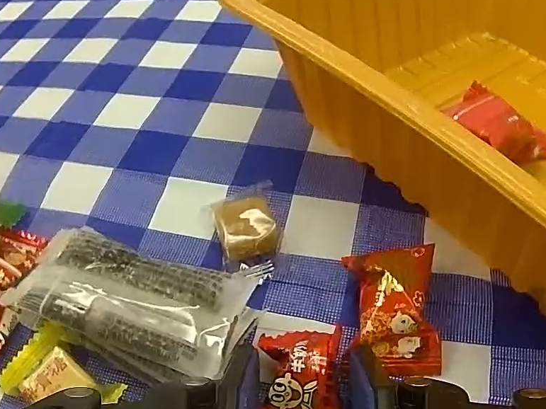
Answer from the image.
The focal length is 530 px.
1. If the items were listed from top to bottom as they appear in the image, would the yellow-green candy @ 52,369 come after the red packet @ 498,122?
yes
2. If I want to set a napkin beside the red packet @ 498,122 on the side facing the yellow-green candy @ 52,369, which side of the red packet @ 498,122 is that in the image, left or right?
left
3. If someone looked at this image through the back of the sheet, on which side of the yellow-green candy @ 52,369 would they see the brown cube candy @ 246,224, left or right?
left
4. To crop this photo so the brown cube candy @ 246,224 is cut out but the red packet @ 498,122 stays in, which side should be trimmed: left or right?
left
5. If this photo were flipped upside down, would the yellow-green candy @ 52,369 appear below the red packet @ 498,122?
no
